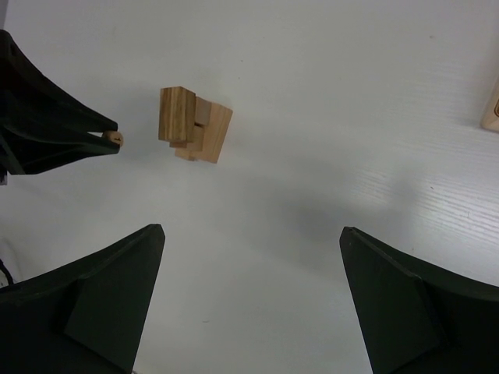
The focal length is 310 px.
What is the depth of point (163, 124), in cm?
34.8
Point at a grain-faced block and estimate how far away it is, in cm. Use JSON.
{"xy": [177, 104], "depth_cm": 34.2}
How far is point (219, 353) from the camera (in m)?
0.416
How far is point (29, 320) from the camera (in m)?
0.061
